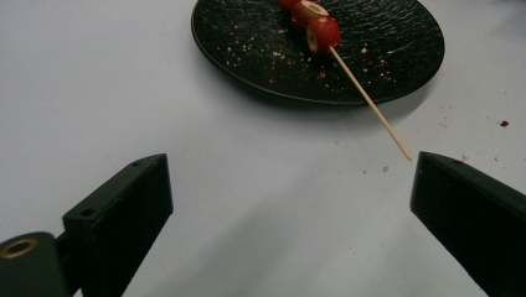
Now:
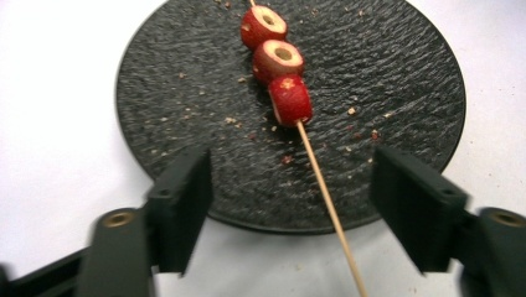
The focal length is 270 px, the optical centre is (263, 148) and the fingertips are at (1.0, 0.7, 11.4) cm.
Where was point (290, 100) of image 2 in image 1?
[326, 29]
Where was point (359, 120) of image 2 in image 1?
[370, 56]
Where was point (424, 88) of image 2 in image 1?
[414, 36]
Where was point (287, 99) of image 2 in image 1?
[323, 28]
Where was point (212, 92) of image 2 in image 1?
[260, 38]
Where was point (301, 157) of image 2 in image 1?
[332, 74]
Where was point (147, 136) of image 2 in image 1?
[220, 55]
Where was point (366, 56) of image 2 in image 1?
[370, 21]
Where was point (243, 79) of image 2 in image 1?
[282, 32]
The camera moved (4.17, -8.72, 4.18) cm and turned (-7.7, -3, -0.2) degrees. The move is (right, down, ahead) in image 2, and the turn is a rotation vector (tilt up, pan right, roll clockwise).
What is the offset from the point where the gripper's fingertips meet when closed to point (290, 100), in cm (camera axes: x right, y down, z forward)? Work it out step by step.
Same point in image 1: (326, 29)
Lens distortion: small
Corrected for the turn = (326, 29) rotated by (7.7, 3, 0.2) degrees = (347, -19)
Shift in y = -19 - 100 = -119 px
Pixels from centre = -19 - 148 = -167 px
Depth = (focal length * move down - pixels from centre * move ahead) / shift = (270 * (-8.72) - (-167) * 4.18) / (-119) = (-2354.4 - (-698.06)) / (-119) = -1656.34 / (-119) = 13.9 cm
Right of the camera = (x - centre x) * depth / focal length = (290 - 263) * 13.9 / 270 = 1.4 cm
Down from the camera = (y - centre y) * depth / focal length = (100 - 148) * 13.9 / 270 = -2.5 cm
From the fingertips = (right, down, depth) - fingertips = (1.4, -2.5, 13.9) - (1.0, 0.7, 11.4) = (0.4, -3.2, 2.5) cm
Between the fingers? no
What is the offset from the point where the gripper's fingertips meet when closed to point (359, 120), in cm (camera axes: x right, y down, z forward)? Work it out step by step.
Same point in image 1: (370, 56)
Lens distortion: small
Corrected for the turn = (370, 56) rotated by (7.7, 3, 0.2) degrees = (394, 11)
Shift in y = 11 - 120 = -109 px
Pixels from centre = 11 - 148 = -137 px
Depth = (focal length * move down - pixels from centre * move ahead) / shift = (270 * (-8.72) - (-137) * 4.18) / (-109) = (-2354.4 - (-572.66)) / (-109) = -1781.74 / (-109) = 16.3 cm
Right of the camera = (x - centre x) * depth / focal length = (359 - 263) * 16.3 / 270 = 5.8 cm
Down from the camera = (y - centre y) * depth / focal length = (120 - 148) * 16.3 / 270 = -1.7 cm
From the fingertips = (right, down, depth) - fingertips = (5.8, -1.7, 16.3) - (1.0, 0.7, 11.4) = (4.8, -2.4, 4.9) cm
Between the fingers? no
